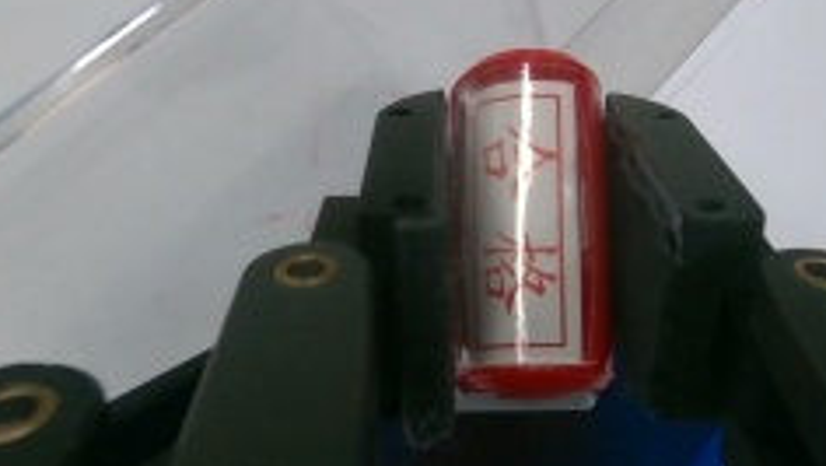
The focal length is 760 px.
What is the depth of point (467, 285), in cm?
10.5
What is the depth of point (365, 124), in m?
0.207
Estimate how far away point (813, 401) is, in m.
0.066
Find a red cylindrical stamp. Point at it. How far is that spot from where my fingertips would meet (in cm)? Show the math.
Where the fingertips would meet: pixel (506, 198), depth ≈ 10.8 cm
Red cylindrical stamp: pixel (530, 233), depth ≈ 10.4 cm
Forward = object depth − fingertip depth = 10.4 − 10.8 = -0.4 cm
Right of the fingertips ≈ 0.3 cm
Down from the fingertips ≈ 0.5 cm
Total distance = √(forward² + right² + down²) = √((-0.4)² + 0.3² + 0.5²) = 0.7 cm
